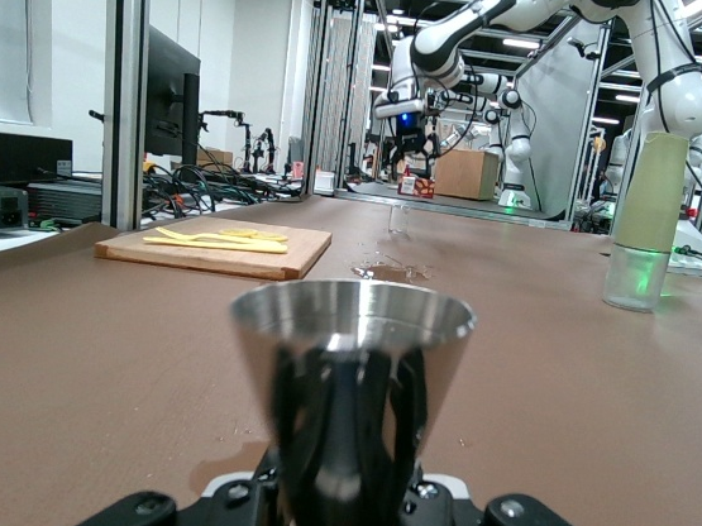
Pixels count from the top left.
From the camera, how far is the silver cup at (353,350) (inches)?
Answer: The silver cup at (353,350) sits about 3.4 in away.
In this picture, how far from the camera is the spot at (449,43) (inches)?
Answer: Close to 39.0 in.
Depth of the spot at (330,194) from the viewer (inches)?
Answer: The depth is 96.8 in.
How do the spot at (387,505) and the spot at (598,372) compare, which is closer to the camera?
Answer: the spot at (387,505)
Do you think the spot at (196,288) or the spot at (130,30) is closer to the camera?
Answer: The spot at (196,288) is closest.
